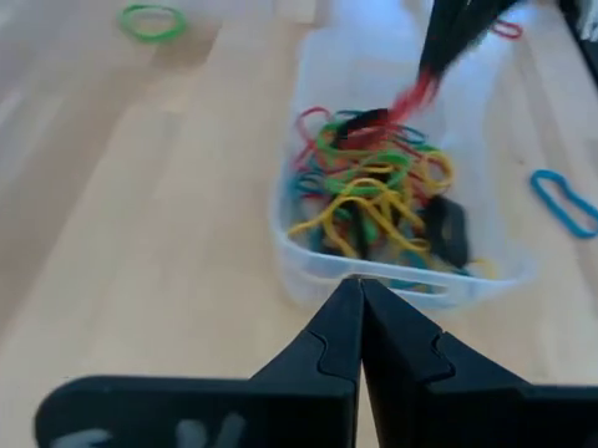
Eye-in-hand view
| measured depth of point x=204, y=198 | 29.7 centimetres |
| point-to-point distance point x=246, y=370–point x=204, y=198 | 12.7 centimetres |
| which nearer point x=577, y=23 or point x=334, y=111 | Point x=334, y=111 |
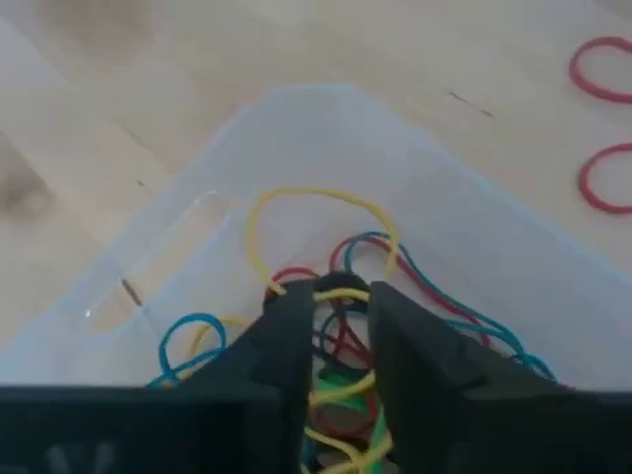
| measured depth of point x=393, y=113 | 19.6 centimetres |
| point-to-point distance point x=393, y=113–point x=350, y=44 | 4.5 centimetres |
